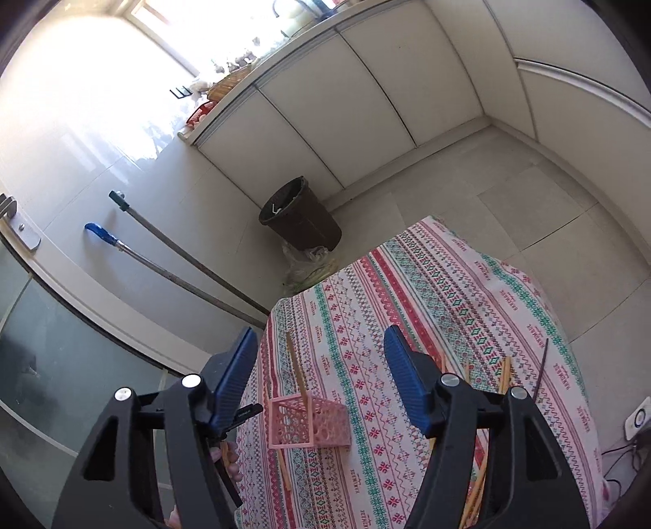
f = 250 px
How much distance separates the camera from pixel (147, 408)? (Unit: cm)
6.2

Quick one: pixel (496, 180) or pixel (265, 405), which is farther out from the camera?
pixel (496, 180)

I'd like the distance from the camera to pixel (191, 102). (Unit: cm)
107.3

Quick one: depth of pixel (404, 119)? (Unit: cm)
89.9

